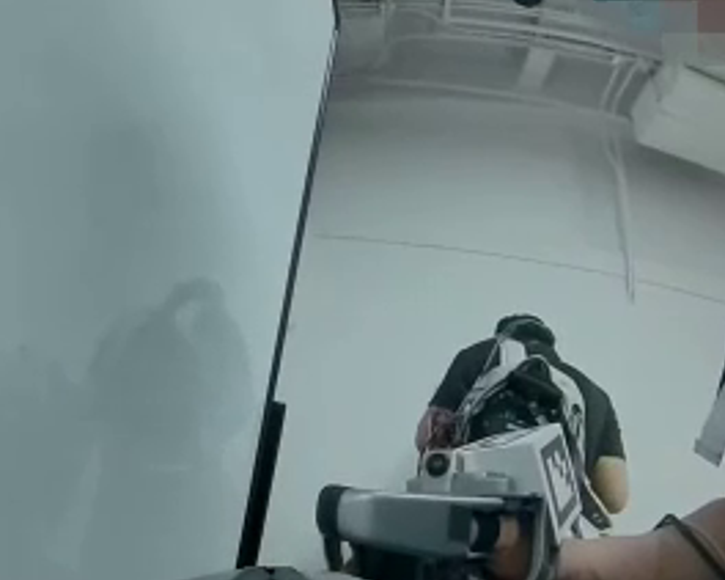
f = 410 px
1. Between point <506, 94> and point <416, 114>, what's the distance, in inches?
They're about 21.3 in apart.
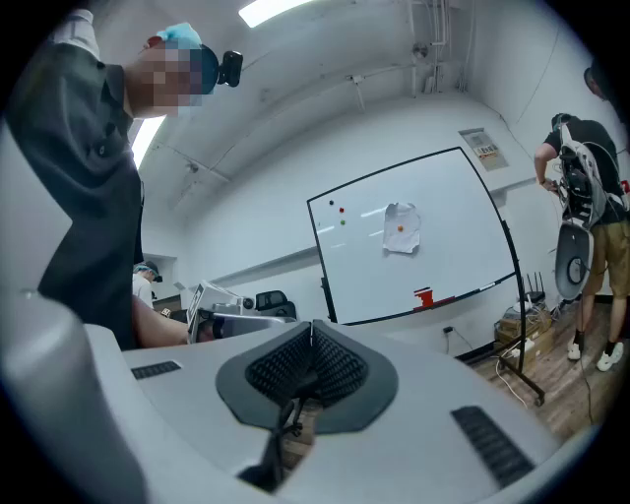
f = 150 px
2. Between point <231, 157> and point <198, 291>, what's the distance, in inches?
They're about 96.0 in apart.
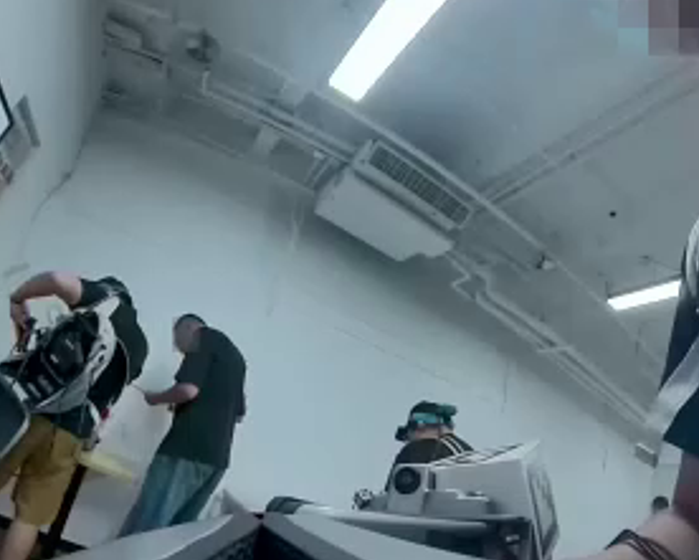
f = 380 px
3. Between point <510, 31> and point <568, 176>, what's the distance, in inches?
They're about 46.7 in apart.
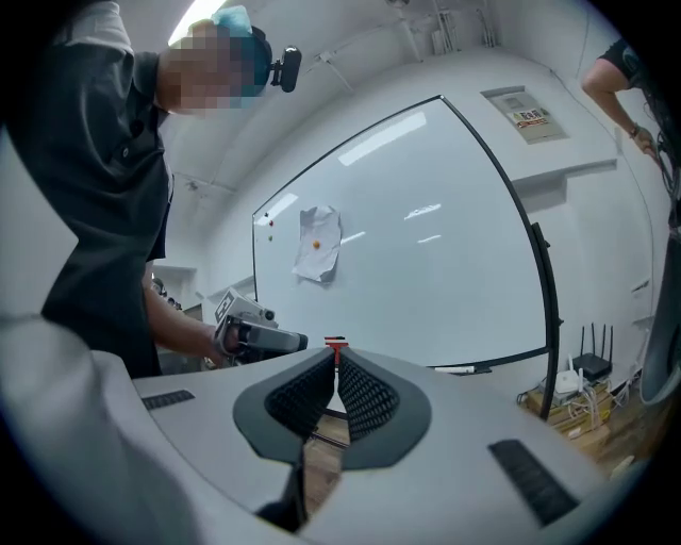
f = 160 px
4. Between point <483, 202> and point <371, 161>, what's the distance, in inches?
They're about 16.2 in apart.
